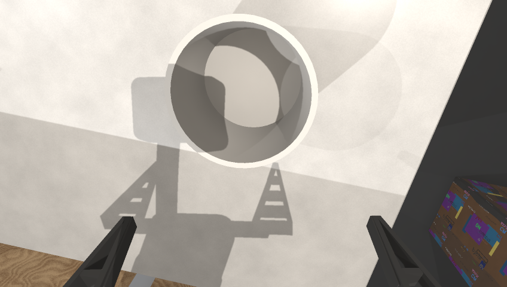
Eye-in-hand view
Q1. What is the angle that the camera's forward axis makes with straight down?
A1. 22°

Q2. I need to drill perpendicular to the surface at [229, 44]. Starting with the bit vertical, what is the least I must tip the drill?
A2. 0°

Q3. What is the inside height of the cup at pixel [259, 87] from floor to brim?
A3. 64 mm

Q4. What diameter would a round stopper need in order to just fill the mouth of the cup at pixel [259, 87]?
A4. 80 mm

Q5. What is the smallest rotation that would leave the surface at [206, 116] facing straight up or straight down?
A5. 87°

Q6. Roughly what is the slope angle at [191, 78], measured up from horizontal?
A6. 88°

